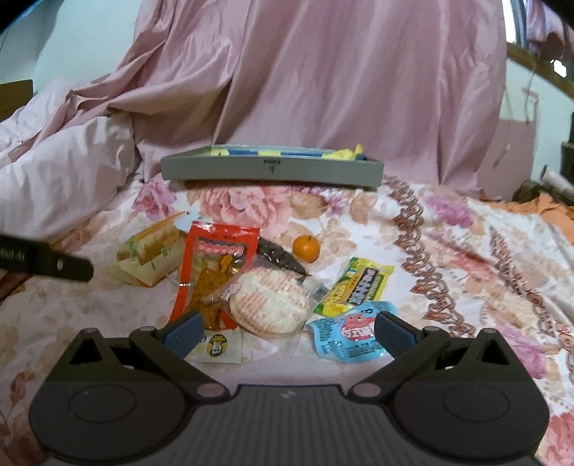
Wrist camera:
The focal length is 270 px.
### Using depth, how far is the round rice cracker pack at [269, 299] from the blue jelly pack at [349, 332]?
7 centimeters.

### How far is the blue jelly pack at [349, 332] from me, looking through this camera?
21 centimeters.

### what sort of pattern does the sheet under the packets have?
it has a floral pattern with big flowers and winding decorative bands.

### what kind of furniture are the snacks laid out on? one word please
bed

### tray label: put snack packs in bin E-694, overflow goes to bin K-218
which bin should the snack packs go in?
the snack packs should go in bin E-694.

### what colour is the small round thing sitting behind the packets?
bright orange

